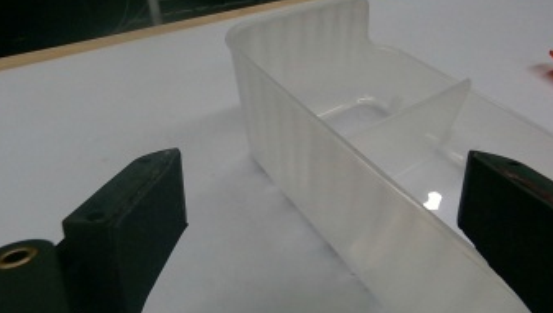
Prompt: How do the point at 386,90 and the point at 507,254 compare, which is closer to the camera?
Response: The point at 507,254.

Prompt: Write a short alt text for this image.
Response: A translucent plastic bin with a divider sits on a white surface between two dark gripper fingers.

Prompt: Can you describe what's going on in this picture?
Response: A translucent, whitish plastic bin with a divider inside rests on a white surface. Two dark gripper fingers reach in from the left and right, with one on each side of the bin's near wall. A light brown edge and a dark area are visible at the top left, and a bit of something red shows at the right edge.

Prompt: Which one is less deep in the scene, the point at 527,185 or the point at 479,40?
Response: The point at 527,185.

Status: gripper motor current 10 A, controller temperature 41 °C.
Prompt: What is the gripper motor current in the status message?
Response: 10 A

Prompt: From where this photo was taken, how far away is the container at pixel 366,141, in millimetres? Write numbers in words.
Response: Two hundred three millimetres.

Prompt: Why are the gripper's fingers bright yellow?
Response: The gripper's fingers aren't yellow; they look black or very dark green.

Prompt: Estimate the real-world distance between the container at pixel 366,141 and the point at 506,59. Report lengths in millimetres. Write numbers in words.
Response: Two hundred seventy-three millimetres.

